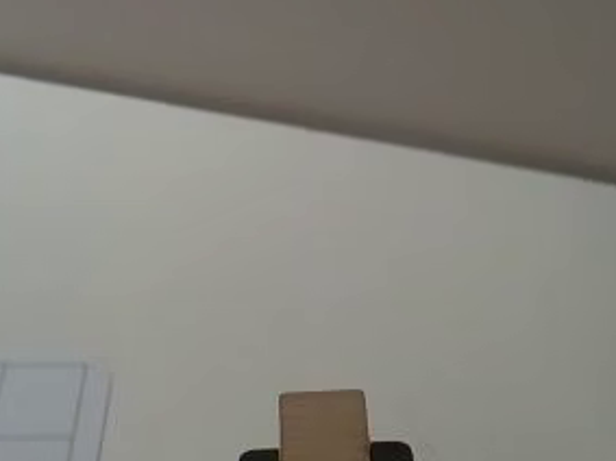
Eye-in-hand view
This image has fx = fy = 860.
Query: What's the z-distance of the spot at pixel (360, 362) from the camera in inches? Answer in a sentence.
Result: Its depth is about 12.0 inches.
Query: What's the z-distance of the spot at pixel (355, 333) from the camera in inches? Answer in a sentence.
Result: Its depth is about 12.4 inches.
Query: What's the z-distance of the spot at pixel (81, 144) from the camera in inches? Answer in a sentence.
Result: Its depth is about 14.3 inches.
